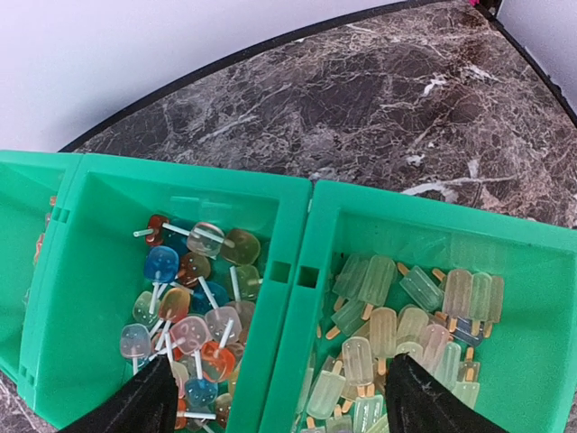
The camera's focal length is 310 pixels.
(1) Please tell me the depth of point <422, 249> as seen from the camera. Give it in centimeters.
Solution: I'd estimate 13.1cm.
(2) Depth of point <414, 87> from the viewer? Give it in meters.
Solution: I'd say 0.202m.
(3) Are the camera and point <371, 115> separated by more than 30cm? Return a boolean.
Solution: false
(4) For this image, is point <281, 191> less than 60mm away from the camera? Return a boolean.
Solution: false
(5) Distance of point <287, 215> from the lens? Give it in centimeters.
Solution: Close to 10.8cm.
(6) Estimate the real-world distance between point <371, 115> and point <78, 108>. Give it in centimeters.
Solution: The distance is about 26.9cm.
